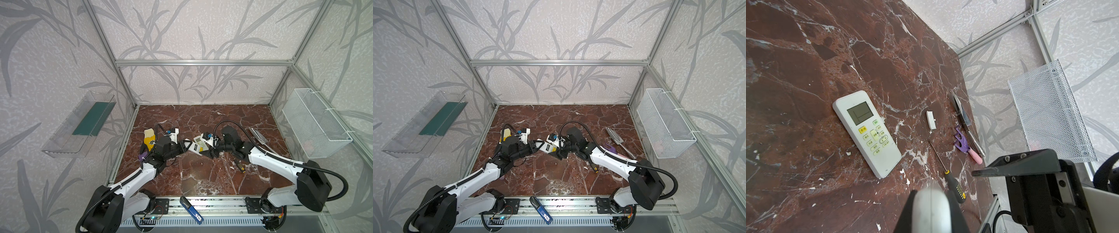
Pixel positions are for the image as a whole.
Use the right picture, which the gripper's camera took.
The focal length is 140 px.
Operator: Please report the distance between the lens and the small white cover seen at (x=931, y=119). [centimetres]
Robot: 40.6 cm
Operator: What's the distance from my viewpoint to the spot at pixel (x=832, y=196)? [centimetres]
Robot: 18.4 cm
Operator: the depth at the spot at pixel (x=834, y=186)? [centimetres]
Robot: 18.8 cm
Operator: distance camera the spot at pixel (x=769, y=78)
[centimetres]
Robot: 16.5 cm
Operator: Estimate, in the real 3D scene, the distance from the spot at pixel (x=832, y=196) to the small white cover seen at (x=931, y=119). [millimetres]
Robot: 268 mm
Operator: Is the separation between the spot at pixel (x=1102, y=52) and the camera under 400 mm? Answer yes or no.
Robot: no
